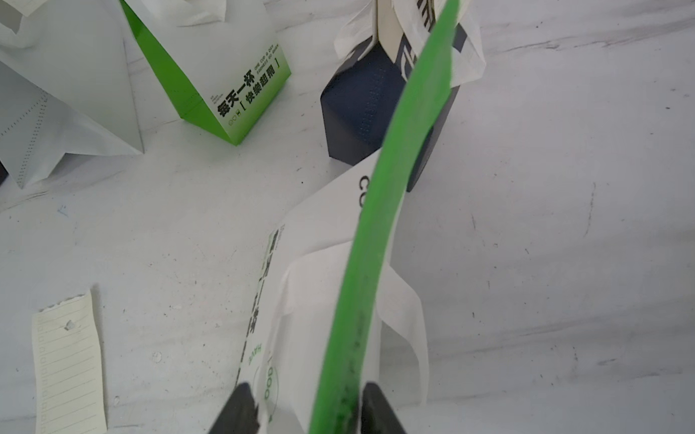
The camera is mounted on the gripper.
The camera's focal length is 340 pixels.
Q1. How far does the white bag at pixel (46, 80) lie from the point of view of this shot (millimetres)?
A1. Around 283 millimetres.

Q2. What depth does the camera see the surface at (517, 124) at (millimetres)?
A2. I'd say 404 millimetres.

Q3. What is the true 3D distance from the surface at (40, 153) to the white bag at pixel (46, 80) (millimetres)?
A3. That's roughly 101 millimetres.

